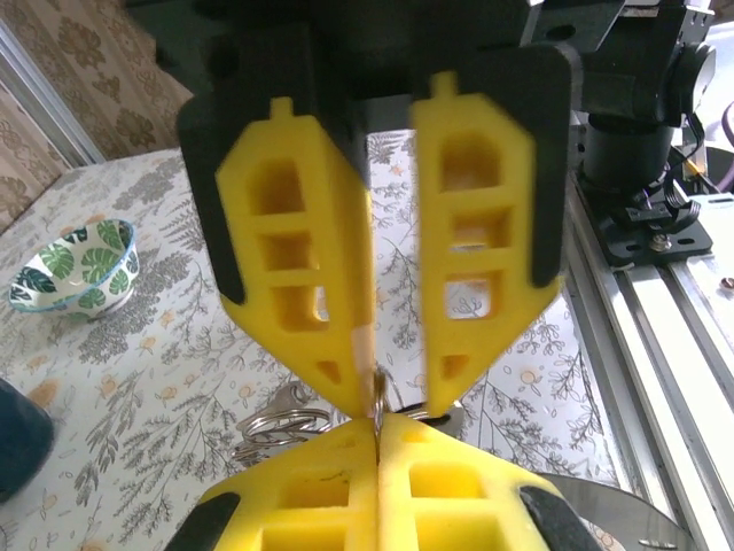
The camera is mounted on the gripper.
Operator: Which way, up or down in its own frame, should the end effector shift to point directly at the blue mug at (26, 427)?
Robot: Go down.
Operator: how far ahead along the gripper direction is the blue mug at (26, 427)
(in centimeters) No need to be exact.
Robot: 17 cm from the fingertips.
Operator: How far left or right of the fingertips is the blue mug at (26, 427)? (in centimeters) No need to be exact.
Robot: 25 cm to the left, roughly.
